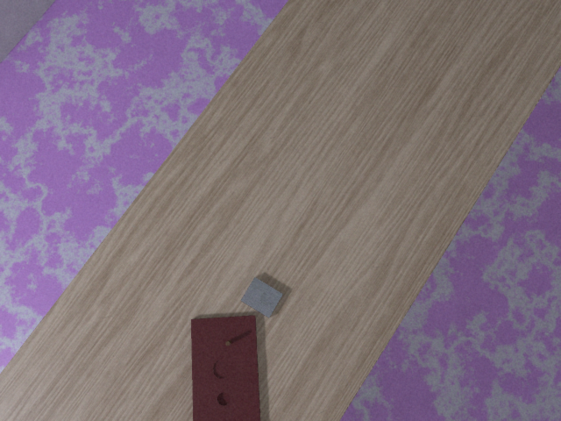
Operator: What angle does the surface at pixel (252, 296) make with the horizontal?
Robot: 0°
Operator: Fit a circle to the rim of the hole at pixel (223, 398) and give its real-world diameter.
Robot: 2.3 cm
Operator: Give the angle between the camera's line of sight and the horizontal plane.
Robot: 79°
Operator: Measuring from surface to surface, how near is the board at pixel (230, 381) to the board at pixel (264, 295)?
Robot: 0.9 cm
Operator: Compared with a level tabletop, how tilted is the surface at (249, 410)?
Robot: 0°
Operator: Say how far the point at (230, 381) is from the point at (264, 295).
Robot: 16.5 cm
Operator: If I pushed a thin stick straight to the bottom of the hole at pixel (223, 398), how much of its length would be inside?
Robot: 0.6 cm
